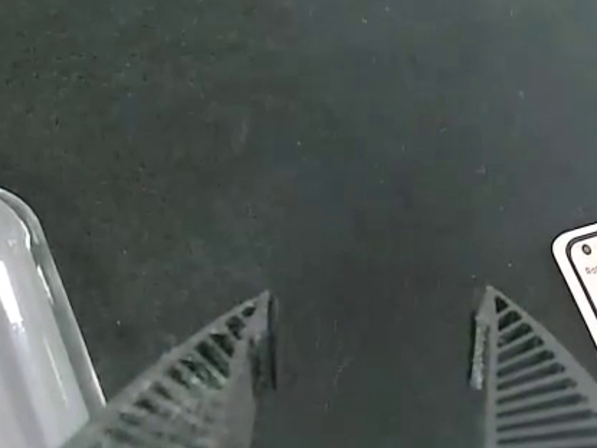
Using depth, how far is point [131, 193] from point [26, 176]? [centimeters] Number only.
3.6
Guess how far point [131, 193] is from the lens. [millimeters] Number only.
246
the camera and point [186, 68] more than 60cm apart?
no
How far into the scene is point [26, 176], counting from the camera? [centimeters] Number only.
23.7
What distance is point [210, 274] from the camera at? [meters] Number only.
0.247
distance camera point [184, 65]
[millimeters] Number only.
269
